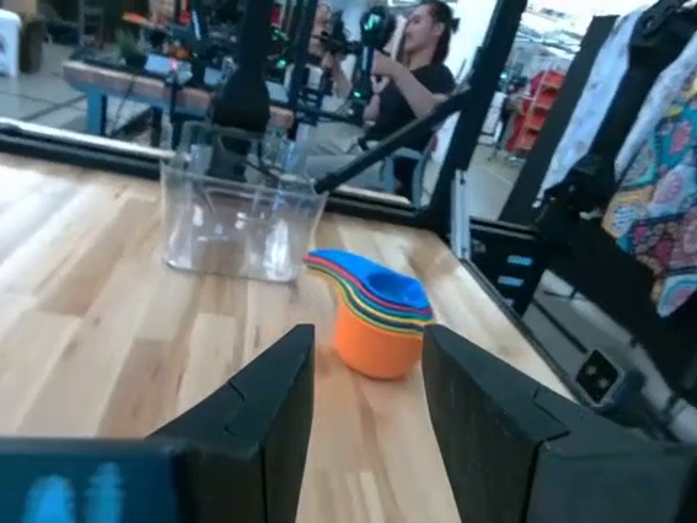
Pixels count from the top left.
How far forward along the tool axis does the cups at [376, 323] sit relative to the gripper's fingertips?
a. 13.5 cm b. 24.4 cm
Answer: b
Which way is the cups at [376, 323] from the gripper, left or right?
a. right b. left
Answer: a
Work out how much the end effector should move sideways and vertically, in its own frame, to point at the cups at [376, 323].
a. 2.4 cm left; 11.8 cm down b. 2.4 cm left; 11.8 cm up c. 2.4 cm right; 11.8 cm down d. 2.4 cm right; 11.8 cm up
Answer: c
